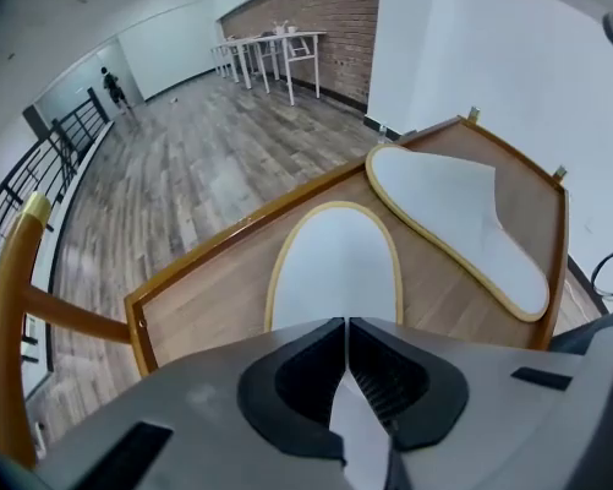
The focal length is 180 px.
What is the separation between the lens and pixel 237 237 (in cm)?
17.3

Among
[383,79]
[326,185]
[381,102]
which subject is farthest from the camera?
[381,102]

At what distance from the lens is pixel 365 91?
1.367 meters

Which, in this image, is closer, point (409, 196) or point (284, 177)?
point (409, 196)

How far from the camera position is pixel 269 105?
5.984 ft

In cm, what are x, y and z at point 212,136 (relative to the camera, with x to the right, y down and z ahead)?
(-97.2, -103.8, 162.6)

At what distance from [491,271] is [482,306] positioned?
3.4 centimetres

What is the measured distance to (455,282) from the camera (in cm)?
13.2

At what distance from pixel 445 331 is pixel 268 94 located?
9.366 feet

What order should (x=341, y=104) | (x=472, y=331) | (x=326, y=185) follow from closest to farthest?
1. (x=472, y=331)
2. (x=326, y=185)
3. (x=341, y=104)

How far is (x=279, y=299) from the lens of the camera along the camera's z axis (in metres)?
0.134

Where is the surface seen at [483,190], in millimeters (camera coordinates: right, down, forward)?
(171, -51, 126)

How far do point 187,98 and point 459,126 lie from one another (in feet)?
13.676

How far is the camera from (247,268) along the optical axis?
6.42 inches

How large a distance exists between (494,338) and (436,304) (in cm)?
6.6

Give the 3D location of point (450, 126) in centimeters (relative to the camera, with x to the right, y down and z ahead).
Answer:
(27.4, -23.1, 25.1)

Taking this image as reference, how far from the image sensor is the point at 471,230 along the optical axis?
0.132 meters

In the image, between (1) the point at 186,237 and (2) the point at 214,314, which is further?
(1) the point at 186,237

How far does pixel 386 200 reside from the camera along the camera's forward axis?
175mm

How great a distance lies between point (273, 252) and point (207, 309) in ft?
0.243

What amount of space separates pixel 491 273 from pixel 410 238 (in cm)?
8.6

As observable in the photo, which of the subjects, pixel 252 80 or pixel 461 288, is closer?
pixel 461 288

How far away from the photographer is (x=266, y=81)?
76.75 inches
